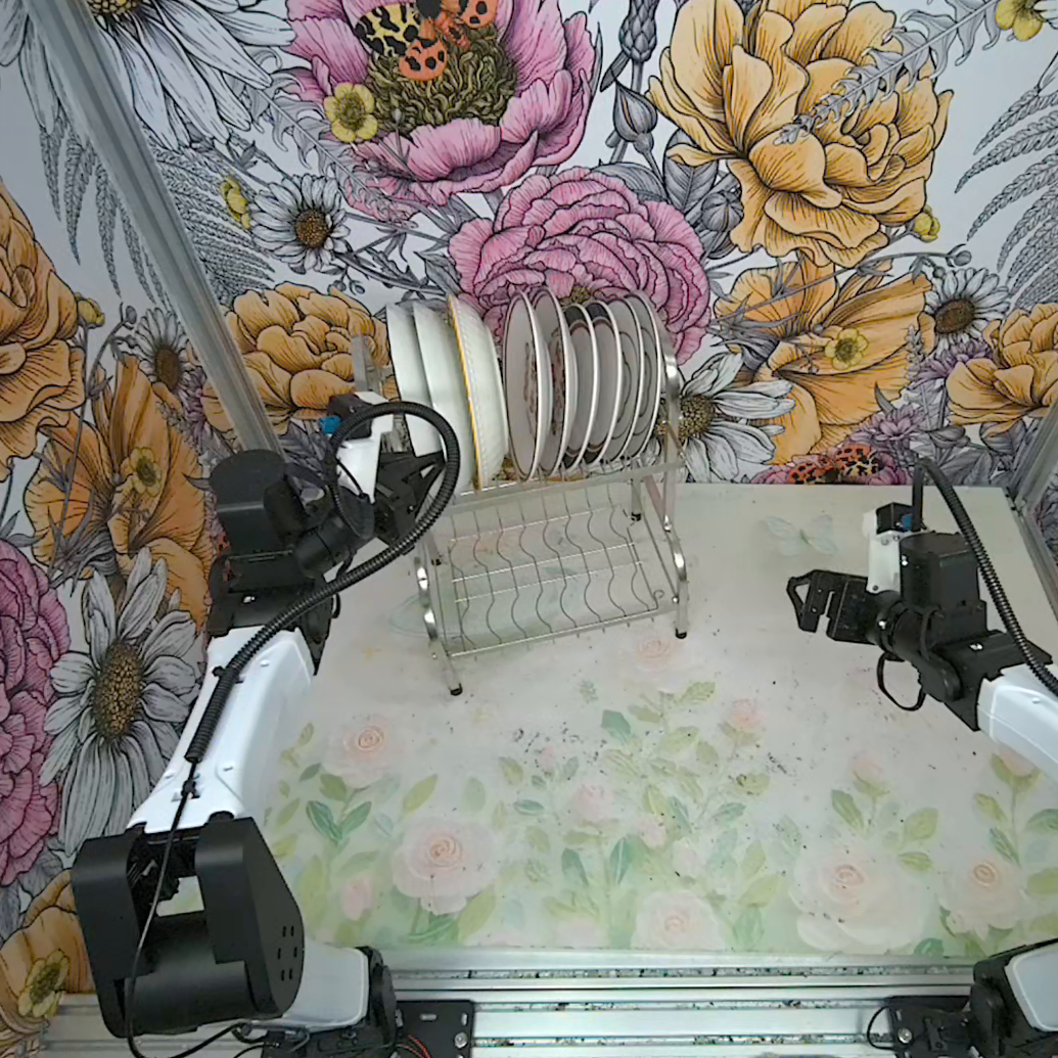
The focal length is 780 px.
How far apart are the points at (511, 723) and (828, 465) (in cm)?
65.0
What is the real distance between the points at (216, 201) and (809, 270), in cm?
72.6
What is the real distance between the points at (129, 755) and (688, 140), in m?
0.942
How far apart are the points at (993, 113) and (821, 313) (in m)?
0.282
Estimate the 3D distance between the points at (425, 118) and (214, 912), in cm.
80.6
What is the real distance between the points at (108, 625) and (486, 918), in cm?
52.1
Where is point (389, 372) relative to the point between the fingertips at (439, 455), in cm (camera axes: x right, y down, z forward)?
-3.0, -6.7, -6.2
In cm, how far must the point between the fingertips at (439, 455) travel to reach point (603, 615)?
34.6
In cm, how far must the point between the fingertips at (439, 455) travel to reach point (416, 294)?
35.7
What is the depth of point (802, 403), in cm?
115.4
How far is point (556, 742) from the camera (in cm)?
96.5
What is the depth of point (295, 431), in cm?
119.0
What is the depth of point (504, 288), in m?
1.014
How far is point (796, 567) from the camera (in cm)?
111.1
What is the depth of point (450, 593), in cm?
108.2
